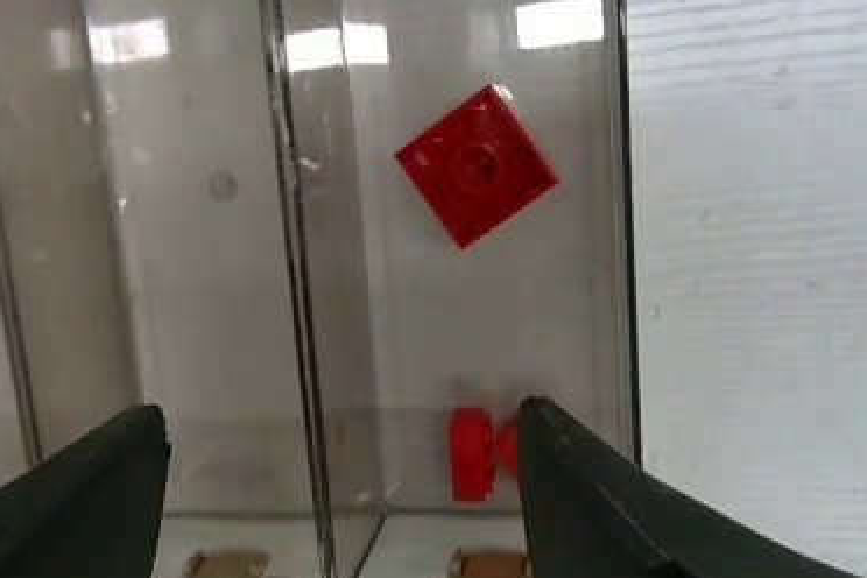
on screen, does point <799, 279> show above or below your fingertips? above
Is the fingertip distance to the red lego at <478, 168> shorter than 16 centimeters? yes
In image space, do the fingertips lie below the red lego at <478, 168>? yes
